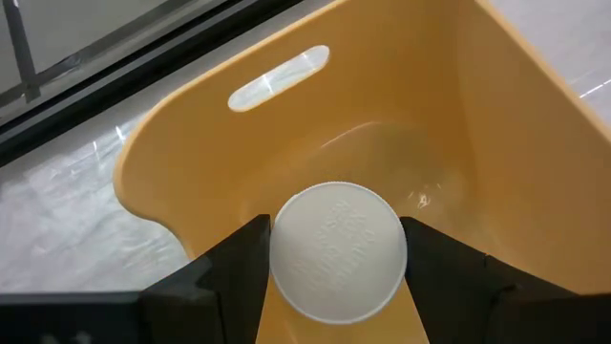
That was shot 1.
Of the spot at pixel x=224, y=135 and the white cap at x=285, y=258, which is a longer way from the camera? the spot at pixel x=224, y=135
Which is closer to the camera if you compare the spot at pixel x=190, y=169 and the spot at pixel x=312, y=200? the spot at pixel x=312, y=200
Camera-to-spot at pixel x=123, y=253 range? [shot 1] 191 millimetres
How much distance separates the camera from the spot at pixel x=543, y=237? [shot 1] 129 millimetres
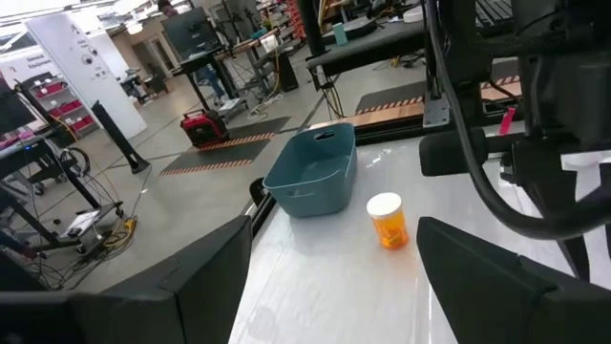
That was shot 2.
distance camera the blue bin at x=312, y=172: 657 millimetres
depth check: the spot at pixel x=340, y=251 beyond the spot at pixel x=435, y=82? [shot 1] no
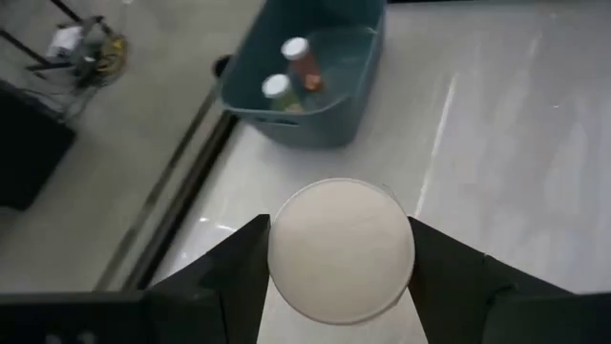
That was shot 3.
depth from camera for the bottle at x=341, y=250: 94 millimetres
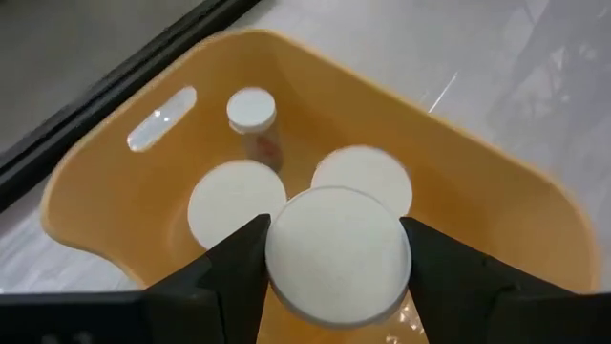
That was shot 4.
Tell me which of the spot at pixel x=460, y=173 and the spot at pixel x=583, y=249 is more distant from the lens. the spot at pixel x=460, y=173
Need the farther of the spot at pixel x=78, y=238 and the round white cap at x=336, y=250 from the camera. the spot at pixel x=78, y=238
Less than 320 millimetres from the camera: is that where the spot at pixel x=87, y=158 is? yes
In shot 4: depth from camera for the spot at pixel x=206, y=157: 208 millimetres
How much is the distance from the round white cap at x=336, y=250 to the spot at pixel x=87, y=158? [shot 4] 127 millimetres
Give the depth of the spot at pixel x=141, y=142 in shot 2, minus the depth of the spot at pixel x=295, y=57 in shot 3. 4766 millimetres
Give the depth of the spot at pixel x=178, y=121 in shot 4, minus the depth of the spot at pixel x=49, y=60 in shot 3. -2404 millimetres
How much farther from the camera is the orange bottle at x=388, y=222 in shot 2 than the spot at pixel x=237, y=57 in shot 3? 54 millimetres
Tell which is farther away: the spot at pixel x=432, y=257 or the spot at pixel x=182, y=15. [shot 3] the spot at pixel x=182, y=15
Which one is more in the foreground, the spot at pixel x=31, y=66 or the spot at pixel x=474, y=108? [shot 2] the spot at pixel x=474, y=108
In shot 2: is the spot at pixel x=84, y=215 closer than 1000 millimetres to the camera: no
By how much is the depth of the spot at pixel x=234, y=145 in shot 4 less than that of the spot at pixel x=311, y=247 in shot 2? 259 millimetres
